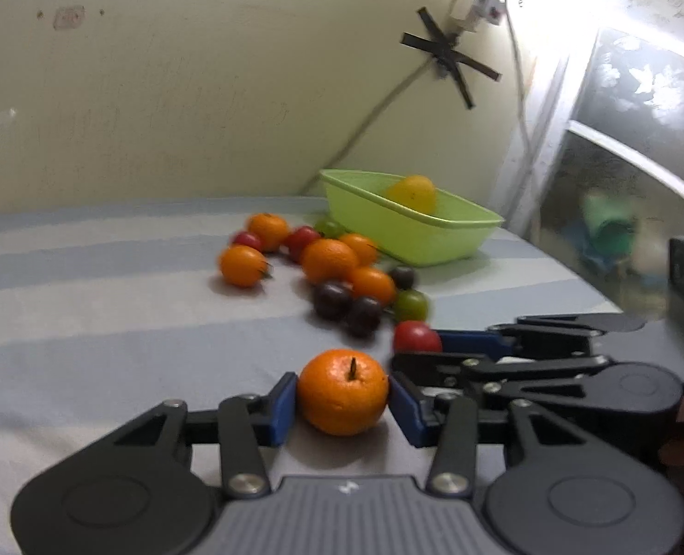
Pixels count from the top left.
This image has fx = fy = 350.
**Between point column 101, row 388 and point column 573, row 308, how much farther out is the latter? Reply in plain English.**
Point column 573, row 308 sits 20.9 cm further back.

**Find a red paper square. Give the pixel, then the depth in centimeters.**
I can't answer that: there isn't a red paper square in the photo.

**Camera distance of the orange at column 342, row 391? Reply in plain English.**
About 12.6 cm from the camera.

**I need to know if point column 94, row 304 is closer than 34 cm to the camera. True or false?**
True.

